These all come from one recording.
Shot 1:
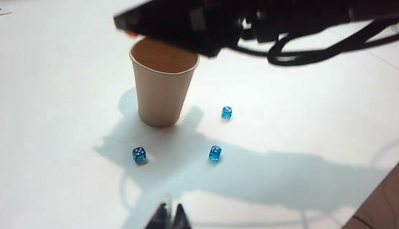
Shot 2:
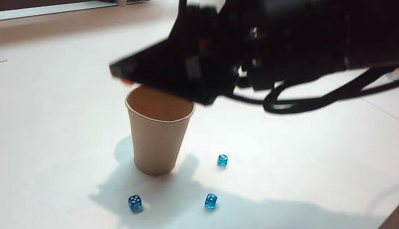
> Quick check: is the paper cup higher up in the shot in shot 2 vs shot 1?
no
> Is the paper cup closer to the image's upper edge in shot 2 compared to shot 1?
no
